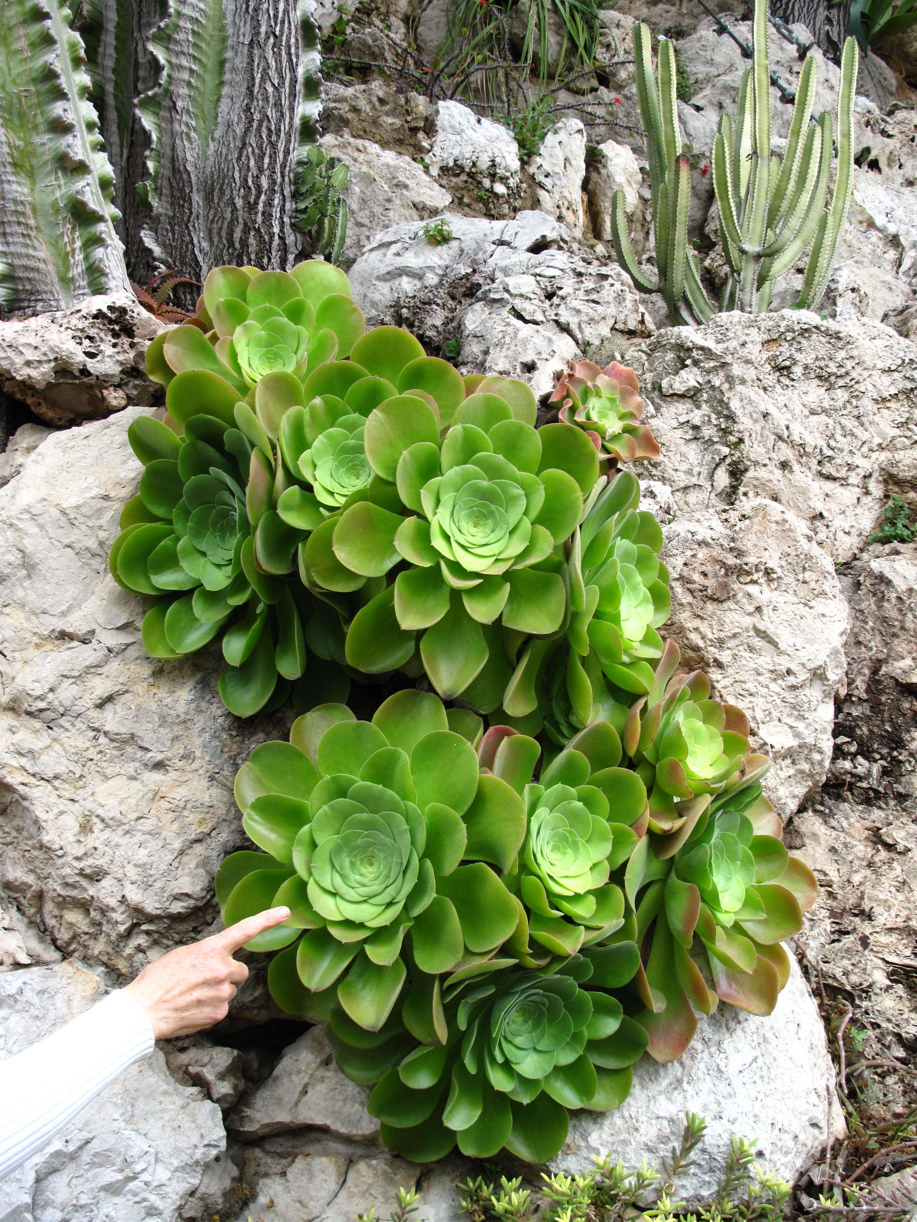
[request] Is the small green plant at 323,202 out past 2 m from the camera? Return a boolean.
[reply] false
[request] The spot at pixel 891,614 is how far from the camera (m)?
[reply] 1.117 m
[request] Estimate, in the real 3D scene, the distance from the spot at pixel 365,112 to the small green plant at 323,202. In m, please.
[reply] 0.550 m
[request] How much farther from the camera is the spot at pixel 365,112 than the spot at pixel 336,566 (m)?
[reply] 0.959 m
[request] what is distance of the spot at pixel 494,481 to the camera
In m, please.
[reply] 0.814 m
